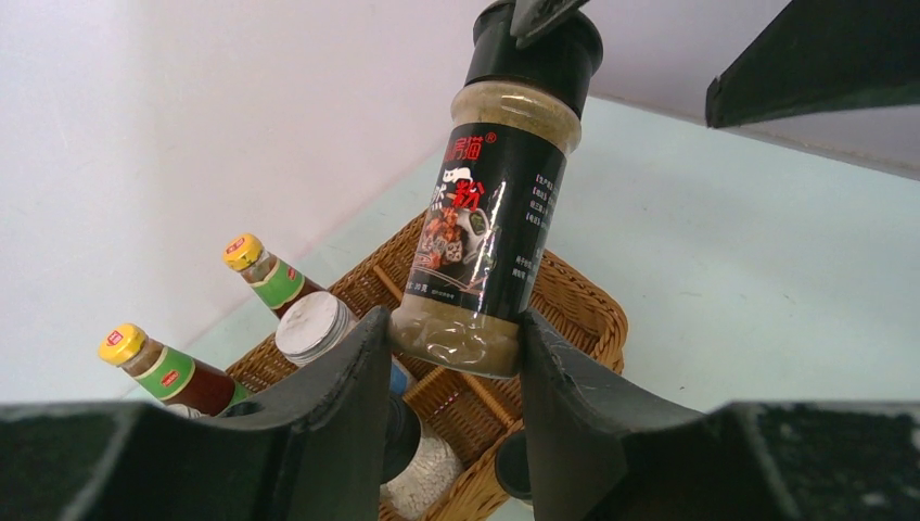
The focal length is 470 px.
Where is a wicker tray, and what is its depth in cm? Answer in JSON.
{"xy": [592, 315], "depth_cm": 39.3}
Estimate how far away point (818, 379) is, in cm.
33.6
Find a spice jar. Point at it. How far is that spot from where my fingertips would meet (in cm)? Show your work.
Where the fingertips would meet: at (457, 317), depth ≈ 14.9 cm
Spice jar: at (519, 103), depth ≈ 12.4 cm
Forward = object depth − fingertip depth = 12.4 − 14.9 = -2.5 cm
Right of the fingertips ≈ 1.7 cm
Down from the fingertips ≈ -6.0 cm
Total distance = √(forward² + right² + down²) = √((-2.5)² + 1.7² + (-6.0)²) = 6.7 cm
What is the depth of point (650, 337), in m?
0.408
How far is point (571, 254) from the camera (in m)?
0.504
